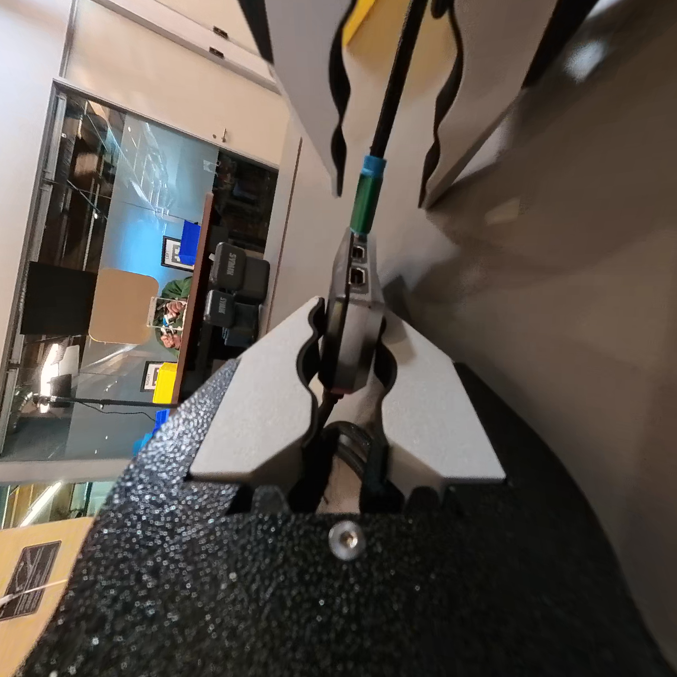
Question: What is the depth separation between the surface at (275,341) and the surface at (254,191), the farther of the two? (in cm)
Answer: About 369.2 centimetres.

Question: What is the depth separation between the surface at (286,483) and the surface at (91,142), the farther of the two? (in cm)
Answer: About 302.8 centimetres.

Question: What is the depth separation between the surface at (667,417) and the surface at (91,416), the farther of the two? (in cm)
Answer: About 326.6 centimetres.

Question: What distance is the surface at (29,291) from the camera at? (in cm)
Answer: It's 118.0 centimetres away.

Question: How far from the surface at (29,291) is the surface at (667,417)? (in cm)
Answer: approx 169.8 centimetres

